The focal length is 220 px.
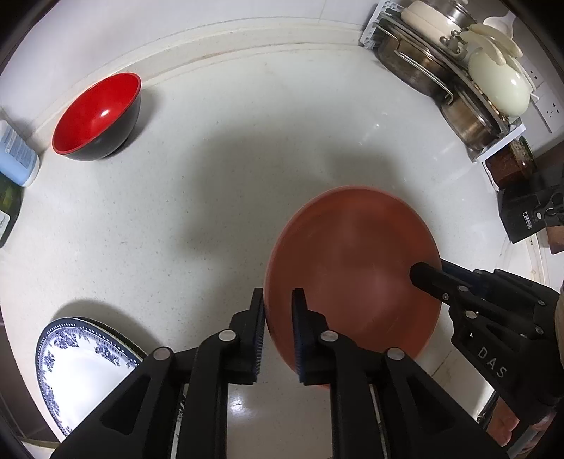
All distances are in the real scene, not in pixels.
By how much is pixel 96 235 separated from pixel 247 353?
7.67 inches

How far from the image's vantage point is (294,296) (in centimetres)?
10.3

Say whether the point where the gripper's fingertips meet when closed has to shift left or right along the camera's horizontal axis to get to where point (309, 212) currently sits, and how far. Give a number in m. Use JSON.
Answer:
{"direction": "right", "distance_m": 0.018}

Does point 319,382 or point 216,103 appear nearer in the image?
point 319,382

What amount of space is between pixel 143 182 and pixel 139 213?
3.3cm

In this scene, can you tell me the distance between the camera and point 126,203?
0.558ft

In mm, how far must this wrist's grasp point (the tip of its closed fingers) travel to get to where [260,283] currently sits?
45

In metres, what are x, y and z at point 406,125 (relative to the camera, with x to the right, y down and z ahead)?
(0.199, -0.180, 0.262)

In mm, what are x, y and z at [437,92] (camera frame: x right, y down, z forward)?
(356, -334, 301)

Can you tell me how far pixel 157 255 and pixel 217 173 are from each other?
92mm

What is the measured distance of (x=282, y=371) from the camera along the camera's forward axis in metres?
0.16

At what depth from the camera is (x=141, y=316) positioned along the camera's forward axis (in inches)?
5.85

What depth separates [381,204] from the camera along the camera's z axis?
5.16 inches

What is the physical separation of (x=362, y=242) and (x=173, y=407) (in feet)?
0.46

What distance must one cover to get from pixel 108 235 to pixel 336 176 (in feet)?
0.77

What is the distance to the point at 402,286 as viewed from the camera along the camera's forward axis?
0.14 metres

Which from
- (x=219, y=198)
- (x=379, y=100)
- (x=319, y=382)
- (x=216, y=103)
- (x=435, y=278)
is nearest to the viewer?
(x=319, y=382)

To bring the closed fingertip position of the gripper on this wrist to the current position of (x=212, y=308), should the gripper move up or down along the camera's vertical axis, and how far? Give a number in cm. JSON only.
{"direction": "down", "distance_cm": 1.9}

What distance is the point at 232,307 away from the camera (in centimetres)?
16.4

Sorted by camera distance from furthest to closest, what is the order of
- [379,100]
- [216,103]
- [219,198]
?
[379,100], [216,103], [219,198]

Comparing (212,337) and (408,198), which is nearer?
(212,337)

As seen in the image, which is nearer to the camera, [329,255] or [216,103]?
[329,255]

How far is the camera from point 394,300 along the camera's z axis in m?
0.14

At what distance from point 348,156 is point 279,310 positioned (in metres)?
0.18

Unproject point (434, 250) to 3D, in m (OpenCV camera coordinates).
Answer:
(0.107, 0.007, 0.121)

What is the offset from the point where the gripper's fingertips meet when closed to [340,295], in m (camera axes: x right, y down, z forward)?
(0.042, 0.003, 0.012)

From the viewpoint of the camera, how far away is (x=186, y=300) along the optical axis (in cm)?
15.9
